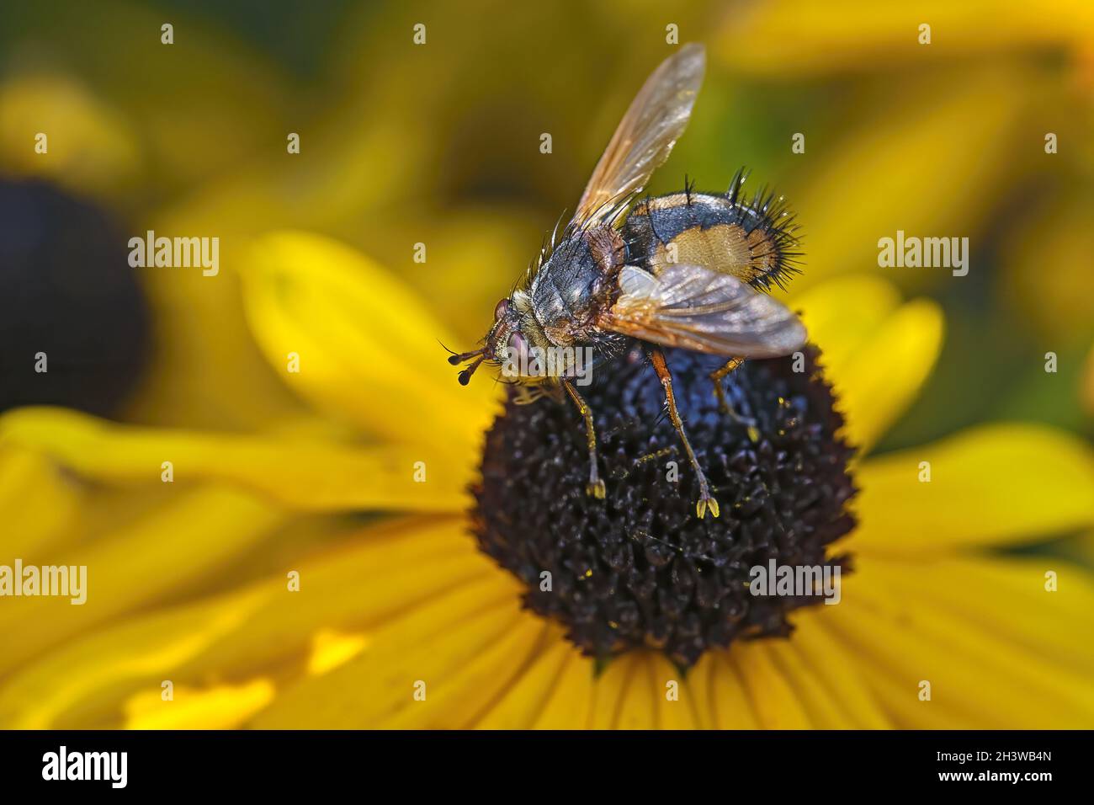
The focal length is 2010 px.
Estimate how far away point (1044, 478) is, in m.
0.094
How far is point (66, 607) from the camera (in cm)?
9.5
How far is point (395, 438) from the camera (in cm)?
9.5
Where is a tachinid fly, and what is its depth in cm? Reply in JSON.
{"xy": [650, 270], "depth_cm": 7.6}
